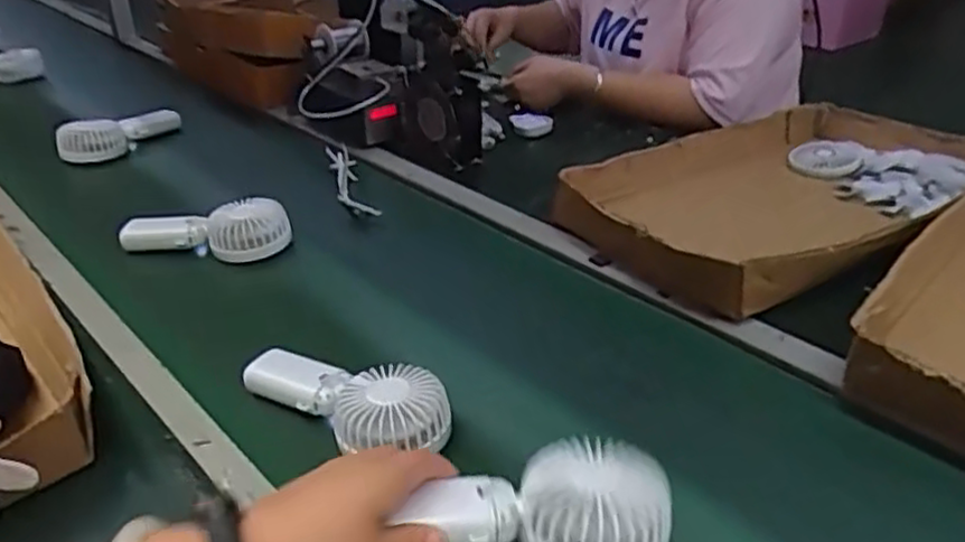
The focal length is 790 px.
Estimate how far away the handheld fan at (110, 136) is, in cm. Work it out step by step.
Opposite edges: (55, 144), (180, 128)
True size: about 18.2 cm
Apparent size = sqrt((180 - 55)^2 + (144 - 128)^2) = 126 px
Depth = focal length * true size / apparent size = 790 * 18.2 / 126 = 114.1 cm
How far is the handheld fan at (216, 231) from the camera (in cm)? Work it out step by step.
Opposite edges: (125, 250), (290, 220)
True size: about 18.8 cm
Apparent size = sqrt((290 - 125)^2 + (250 - 220)^2) = 168 px
Depth = focal length * true size / apparent size = 790 * 18.8 / 168 = 88.4 cm
